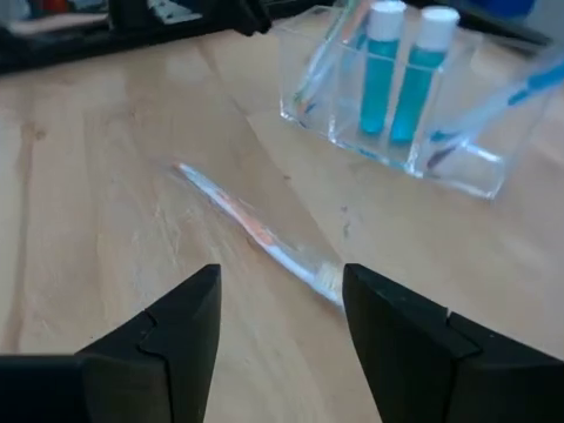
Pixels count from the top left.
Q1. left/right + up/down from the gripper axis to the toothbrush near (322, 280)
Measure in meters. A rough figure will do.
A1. Right by 0.03 m; down by 0.06 m

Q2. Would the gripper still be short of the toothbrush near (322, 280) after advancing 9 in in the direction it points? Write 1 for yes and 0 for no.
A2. 0

